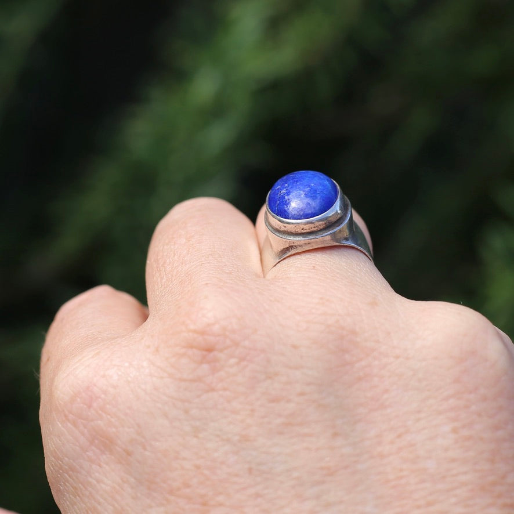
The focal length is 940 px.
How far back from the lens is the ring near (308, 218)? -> 0.179 m.
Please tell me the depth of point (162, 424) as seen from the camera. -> 0.165 m.
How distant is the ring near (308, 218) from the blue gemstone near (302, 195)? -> 0.005 m.
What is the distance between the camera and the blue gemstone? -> 0.181 m.
